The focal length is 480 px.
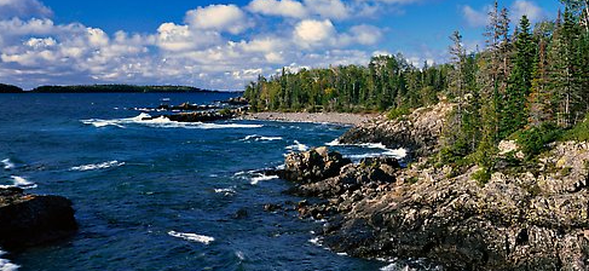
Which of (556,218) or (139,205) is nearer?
(556,218)

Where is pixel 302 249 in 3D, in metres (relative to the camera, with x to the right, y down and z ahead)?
(0.63, 7.10, 29.79)

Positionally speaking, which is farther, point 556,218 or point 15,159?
point 15,159

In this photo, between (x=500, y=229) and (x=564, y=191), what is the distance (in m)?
4.80

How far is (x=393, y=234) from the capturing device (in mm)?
29312

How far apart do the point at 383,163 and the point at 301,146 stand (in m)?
32.7

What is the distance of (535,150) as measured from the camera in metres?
32.0

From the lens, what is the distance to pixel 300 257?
2860 cm

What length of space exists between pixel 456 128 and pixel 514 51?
48.8 feet

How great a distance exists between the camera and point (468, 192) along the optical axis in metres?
29.9

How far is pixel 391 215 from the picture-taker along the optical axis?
31.1 meters

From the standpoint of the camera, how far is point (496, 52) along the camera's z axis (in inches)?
2252

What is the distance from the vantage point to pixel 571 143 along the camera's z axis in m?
30.5

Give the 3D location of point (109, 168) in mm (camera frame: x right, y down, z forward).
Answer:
(-21492, 3889, 58435)

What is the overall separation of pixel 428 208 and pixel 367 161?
2115cm

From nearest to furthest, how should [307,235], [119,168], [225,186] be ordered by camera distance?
[307,235] → [225,186] → [119,168]

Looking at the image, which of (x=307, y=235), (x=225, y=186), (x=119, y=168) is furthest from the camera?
(x=119, y=168)

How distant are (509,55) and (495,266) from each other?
129 feet

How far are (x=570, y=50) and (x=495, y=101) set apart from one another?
34.3ft

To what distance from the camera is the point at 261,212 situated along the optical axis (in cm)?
3852

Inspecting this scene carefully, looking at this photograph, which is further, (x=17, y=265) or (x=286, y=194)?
(x=286, y=194)

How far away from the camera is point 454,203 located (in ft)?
96.3

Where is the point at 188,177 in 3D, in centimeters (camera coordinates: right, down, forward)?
(-1127, 449, 5284)
